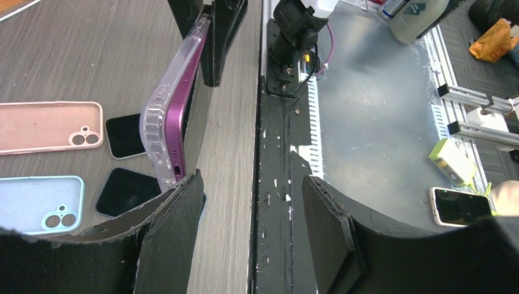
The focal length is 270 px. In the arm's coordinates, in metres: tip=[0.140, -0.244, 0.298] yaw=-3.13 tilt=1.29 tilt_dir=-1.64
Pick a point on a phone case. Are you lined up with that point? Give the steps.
Phone case: at (58, 125)
Where the gripper would land if lowered straight down: (202, 231)
Gap right in the picture ≈ -0.224 m
Gap up in the picture ≈ 0.142 m
Picture right, in the arm's axes = (cos(yaw), sin(yaw)) = (cos(-3.13), sin(-3.13)) = (-1.000, -0.012)
Picture up, in the arm's axes = (-sin(yaw), cos(yaw)) = (0.012, -1.000)
Move = gap right · picture right + gap up · picture up = -0.224 · (-1.000, -0.012) + 0.142 · (0.012, -1.000) = (0.226, -0.139) m
Goal = tip + move = (0.140, -0.244) + (0.226, -0.139) = (0.366, -0.383) m
Distance to move = √(0.226² + (-0.139)²) = 0.265 m
Lined up (within 0.02 m)? 0.265 ≥ 0.02, so no
